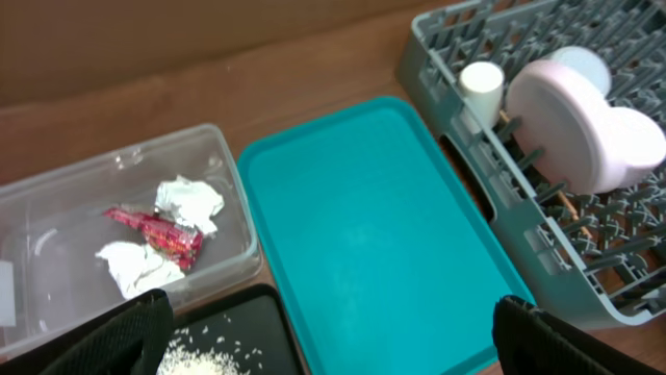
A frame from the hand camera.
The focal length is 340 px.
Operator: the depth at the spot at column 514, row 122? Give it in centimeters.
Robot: 47.4 centimeters
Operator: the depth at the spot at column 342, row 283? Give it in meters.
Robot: 0.457 meters
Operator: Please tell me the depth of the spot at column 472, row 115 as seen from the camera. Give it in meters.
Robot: 0.458 meters
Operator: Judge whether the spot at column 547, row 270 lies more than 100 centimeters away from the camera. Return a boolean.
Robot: false
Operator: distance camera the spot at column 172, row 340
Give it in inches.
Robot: 16.6 inches
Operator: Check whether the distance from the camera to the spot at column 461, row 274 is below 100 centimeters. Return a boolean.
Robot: true
